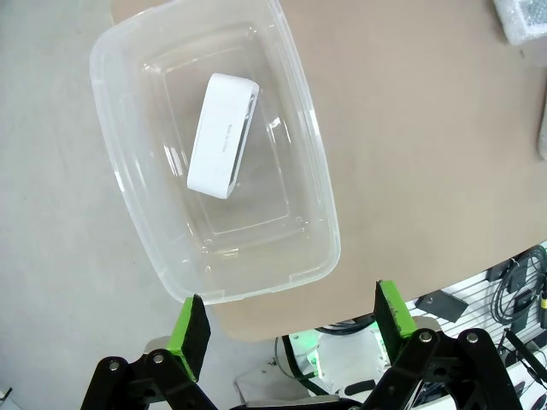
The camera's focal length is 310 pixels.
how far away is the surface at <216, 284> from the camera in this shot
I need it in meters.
0.369
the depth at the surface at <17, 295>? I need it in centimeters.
152.3
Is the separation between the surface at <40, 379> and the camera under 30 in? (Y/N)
N
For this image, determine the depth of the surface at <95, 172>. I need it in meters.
1.293
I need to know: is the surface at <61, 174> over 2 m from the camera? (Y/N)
N
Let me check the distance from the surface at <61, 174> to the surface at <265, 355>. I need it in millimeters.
1393
